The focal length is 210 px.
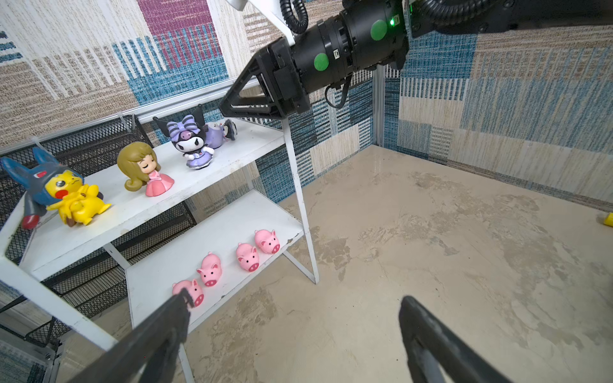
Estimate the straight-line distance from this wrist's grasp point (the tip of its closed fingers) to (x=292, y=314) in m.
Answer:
0.400

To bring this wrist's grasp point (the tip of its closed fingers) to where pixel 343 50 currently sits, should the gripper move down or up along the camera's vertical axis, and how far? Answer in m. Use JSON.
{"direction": "up", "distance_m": 0.171}

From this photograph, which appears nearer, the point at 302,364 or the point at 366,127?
the point at 302,364

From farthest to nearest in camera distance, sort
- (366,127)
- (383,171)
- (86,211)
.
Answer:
(366,127), (383,171), (86,211)

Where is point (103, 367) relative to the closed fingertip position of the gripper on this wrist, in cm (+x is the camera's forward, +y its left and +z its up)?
(-3.5, 5.2, 0.3)

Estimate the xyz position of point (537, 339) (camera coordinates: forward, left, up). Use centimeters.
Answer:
(33.6, -38.0, -22.5)

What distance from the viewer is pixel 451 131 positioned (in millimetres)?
715

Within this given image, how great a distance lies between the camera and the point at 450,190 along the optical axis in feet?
2.050

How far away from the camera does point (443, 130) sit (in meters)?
0.733

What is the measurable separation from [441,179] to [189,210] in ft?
2.470

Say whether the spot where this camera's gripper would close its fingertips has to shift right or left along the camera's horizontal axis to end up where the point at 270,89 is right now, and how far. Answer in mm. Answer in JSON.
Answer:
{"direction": "left", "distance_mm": 24}

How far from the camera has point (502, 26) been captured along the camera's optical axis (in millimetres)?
168

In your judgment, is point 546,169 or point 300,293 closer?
point 300,293

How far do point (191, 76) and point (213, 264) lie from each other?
410mm

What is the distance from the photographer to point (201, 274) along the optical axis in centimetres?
32.9

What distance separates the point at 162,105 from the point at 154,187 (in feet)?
0.989

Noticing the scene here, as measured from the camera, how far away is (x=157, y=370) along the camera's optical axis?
0.079 m

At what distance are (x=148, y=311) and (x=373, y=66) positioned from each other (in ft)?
1.421

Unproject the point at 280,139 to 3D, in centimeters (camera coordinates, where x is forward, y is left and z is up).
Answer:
(30.1, 1.9, 6.0)

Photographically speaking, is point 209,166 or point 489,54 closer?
point 209,166

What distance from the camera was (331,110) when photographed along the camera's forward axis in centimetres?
78.9

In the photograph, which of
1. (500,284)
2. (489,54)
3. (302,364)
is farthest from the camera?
(489,54)

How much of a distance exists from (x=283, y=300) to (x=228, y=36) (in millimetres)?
586

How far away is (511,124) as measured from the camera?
0.583m

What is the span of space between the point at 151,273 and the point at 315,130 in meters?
0.614

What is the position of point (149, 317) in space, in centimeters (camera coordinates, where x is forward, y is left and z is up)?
(7.9, 5.3, -4.6)

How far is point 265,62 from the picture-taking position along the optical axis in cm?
20.4
